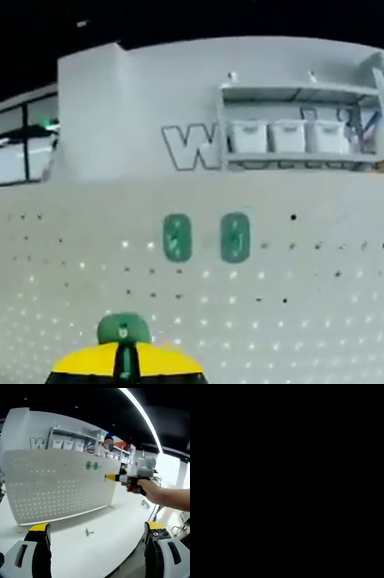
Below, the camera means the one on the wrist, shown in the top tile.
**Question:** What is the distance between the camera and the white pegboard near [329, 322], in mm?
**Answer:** 228

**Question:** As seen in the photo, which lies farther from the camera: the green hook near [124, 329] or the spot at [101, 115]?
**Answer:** spot at [101, 115]

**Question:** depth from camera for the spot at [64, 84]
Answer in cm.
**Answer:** 259.2

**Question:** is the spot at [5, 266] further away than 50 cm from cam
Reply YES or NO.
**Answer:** NO

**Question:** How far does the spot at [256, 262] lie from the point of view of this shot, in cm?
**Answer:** 23.5

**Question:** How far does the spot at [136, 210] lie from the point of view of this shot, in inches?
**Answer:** 9.7

